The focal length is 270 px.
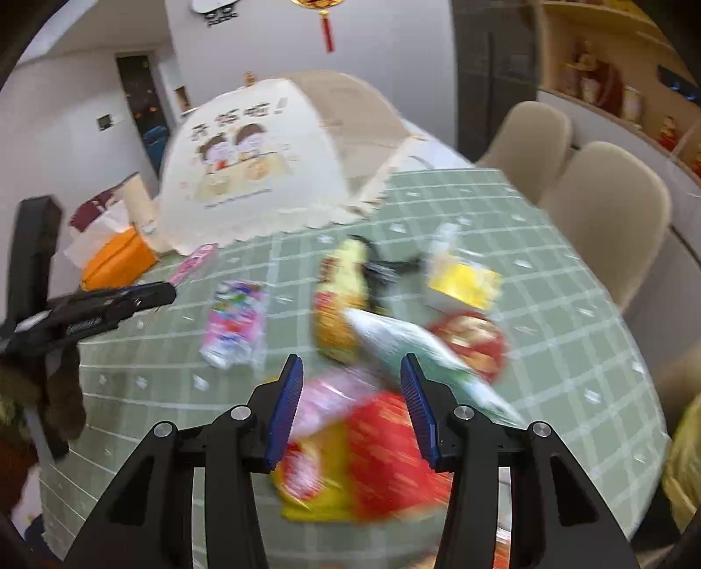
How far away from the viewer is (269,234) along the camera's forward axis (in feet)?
1.275

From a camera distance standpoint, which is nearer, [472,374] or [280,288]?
[472,374]

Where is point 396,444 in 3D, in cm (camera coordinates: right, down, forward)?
(2.6, 8.7, 13.9)

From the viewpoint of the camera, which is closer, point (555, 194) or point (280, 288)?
point (280, 288)

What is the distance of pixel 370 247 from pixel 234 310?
0.177 meters

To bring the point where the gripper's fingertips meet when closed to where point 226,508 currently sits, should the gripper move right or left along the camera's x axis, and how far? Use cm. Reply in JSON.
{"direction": "left", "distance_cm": 2.7}

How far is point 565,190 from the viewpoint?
61.1cm

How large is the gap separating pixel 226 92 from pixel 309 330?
1.813 m

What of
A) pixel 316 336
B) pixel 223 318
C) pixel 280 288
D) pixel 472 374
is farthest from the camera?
pixel 280 288

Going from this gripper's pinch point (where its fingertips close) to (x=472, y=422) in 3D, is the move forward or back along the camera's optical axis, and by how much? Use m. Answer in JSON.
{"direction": "back", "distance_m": 0.059}

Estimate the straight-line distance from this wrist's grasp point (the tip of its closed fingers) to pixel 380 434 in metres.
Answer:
0.053

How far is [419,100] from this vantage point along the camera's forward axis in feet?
4.814

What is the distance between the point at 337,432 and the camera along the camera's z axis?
182 millimetres

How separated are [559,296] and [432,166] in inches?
14.55

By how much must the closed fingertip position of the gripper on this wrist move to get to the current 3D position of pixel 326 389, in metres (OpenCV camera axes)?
(-0.019, 0.034, 0.063)

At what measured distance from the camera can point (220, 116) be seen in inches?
13.98

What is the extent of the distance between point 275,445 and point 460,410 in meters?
0.058

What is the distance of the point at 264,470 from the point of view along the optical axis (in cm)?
6.0

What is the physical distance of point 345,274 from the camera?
277 millimetres

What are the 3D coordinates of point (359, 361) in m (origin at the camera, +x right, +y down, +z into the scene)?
(0.007, 0.053, 0.208)

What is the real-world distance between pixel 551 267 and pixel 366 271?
0.246m

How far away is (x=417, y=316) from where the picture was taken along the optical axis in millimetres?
264

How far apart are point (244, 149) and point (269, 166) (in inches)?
2.24

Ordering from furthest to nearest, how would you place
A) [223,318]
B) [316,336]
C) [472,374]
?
[223,318] → [316,336] → [472,374]

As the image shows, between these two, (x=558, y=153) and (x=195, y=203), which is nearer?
(x=195, y=203)

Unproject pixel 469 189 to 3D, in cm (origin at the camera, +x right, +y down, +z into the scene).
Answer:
(20.8, -18.5, 41.8)

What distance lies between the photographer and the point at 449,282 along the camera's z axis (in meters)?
0.248
